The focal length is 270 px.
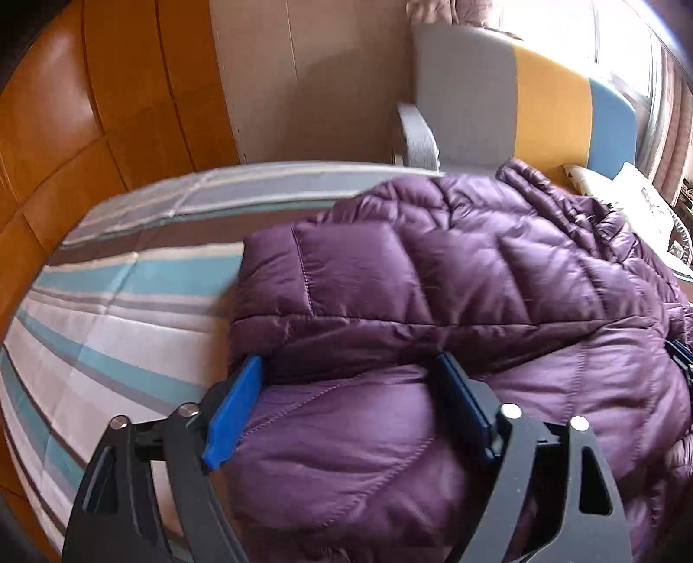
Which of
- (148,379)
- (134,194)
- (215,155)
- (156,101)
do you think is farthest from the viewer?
(215,155)

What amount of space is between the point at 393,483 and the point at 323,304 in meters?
0.075

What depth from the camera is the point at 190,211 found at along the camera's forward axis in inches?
9.78

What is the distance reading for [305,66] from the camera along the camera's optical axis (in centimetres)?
86.0

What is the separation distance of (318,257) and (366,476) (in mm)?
97

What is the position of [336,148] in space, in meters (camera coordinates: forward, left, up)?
(1.158, 0.046, 0.696)

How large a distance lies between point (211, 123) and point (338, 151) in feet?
2.167

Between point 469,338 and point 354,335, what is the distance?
49mm

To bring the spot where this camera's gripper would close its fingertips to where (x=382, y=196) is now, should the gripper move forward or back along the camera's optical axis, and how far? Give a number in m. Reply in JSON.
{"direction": "forward", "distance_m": 0.032}

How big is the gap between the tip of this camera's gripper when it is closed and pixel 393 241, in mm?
65

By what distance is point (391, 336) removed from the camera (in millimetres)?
104

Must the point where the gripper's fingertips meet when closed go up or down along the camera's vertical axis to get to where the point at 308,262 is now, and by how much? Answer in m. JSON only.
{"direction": "up", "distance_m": 0.049}

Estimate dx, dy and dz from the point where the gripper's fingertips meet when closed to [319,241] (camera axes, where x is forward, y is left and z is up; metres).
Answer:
(0.005, 0.013, 0.061)

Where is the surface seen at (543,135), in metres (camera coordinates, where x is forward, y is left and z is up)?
(0.634, -0.716, 0.568)

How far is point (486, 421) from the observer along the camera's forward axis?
0.215 feet

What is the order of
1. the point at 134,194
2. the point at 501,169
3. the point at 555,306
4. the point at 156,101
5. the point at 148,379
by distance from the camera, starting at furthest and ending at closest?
the point at 156,101 > the point at 134,194 > the point at 501,169 > the point at 148,379 > the point at 555,306

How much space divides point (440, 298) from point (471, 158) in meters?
0.887

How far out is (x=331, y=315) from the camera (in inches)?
4.26

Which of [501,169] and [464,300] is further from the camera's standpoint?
[501,169]

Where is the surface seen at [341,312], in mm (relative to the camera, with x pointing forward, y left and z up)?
(108, 2, -9)

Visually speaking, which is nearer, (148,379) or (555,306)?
(555,306)

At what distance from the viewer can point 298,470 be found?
0.073 m

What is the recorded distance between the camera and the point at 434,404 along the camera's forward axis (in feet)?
0.298

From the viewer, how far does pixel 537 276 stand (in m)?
0.107

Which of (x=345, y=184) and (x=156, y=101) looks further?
(x=156, y=101)

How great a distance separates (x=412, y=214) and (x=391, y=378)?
0.309ft

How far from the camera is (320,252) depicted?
13.0 cm
